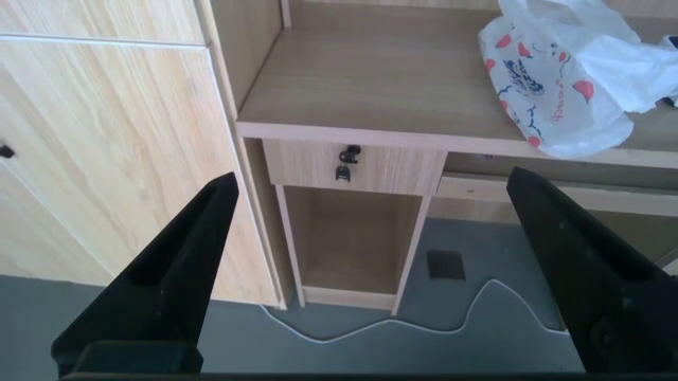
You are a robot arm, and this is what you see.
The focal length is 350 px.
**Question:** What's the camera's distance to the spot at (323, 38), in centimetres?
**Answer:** 69.7 cm

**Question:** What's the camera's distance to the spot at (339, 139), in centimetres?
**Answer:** 52.8 cm

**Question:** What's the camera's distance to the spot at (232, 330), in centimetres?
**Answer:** 101.1 cm

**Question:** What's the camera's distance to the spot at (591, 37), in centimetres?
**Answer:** 39.3 cm

